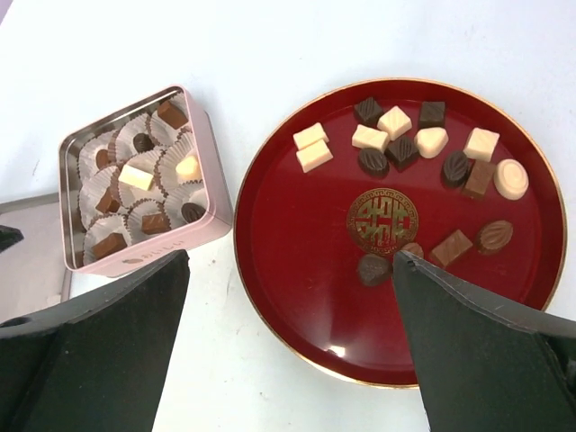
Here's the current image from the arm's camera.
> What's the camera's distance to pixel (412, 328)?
12.6 centimetres
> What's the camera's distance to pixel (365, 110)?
37.3 centimetres
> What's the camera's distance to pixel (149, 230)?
40.3 centimetres
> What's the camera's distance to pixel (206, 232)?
37.4 centimetres
